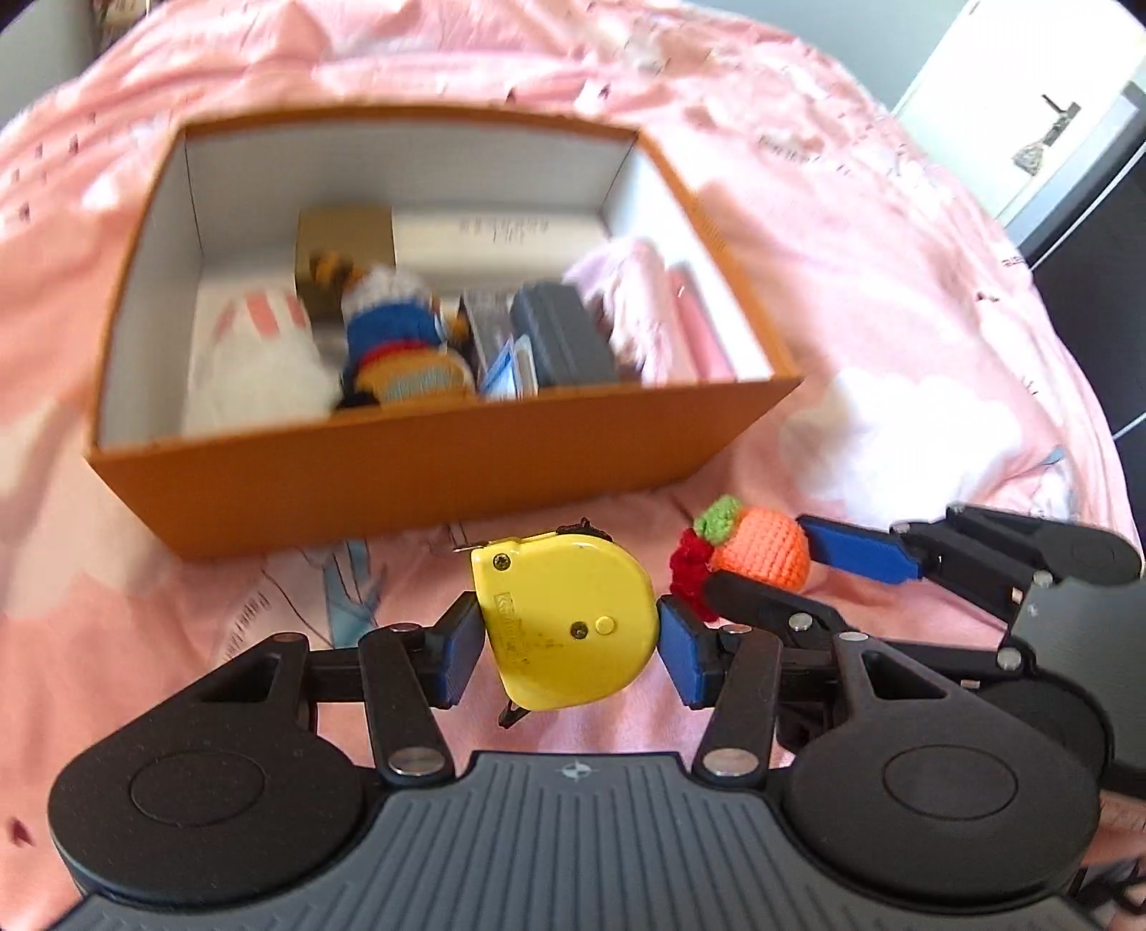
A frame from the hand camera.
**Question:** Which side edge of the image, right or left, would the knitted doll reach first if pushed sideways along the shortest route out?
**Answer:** Left.

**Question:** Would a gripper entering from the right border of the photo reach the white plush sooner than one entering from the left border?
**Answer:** No.

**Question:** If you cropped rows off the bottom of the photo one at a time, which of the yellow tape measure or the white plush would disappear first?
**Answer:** The yellow tape measure.

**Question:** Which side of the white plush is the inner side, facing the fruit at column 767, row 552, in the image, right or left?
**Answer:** Right.

